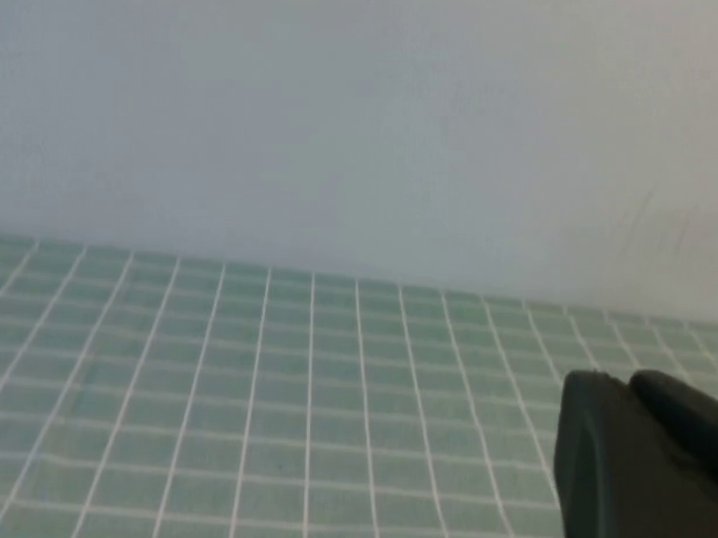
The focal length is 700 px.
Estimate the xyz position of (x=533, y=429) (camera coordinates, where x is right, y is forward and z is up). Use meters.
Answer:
(0.135, 0.547, -0.124)

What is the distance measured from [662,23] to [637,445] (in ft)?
1.892

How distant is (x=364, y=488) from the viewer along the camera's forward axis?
0.466m

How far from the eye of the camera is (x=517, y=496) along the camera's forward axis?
487 millimetres

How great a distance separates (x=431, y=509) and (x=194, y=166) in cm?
35.4

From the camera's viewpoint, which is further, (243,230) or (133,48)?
(243,230)

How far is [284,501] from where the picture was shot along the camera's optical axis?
1.464ft

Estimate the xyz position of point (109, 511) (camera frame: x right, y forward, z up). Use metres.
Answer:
(-0.148, 0.420, -0.145)

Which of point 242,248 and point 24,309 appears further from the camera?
point 242,248

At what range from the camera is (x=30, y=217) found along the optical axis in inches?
25.19

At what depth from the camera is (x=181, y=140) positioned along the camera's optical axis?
0.611 meters

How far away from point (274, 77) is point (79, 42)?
0.501 ft

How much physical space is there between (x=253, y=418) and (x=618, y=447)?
1.444 ft

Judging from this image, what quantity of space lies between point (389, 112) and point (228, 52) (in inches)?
5.52

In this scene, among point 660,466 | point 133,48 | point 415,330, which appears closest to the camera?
point 660,466

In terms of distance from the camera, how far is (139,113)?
1.955 ft

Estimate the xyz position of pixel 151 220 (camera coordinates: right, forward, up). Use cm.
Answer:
(-19.1, 65.2, 4.5)

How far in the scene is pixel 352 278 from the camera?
27.18 inches

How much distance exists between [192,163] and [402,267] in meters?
0.222

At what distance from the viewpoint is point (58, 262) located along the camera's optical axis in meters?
0.628

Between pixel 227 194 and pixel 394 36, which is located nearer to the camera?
pixel 394 36

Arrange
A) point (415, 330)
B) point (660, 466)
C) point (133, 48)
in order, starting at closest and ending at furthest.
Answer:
point (660, 466), point (133, 48), point (415, 330)

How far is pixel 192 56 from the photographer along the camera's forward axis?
1.858ft
